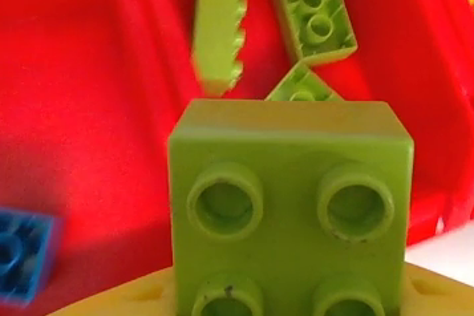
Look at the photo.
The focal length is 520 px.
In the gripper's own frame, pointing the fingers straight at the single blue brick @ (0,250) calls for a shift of 4.4 inches to the left and 2.7 inches down.
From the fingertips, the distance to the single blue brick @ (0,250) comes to 6.1 inches.
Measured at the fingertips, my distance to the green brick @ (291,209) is 1.2 inches.
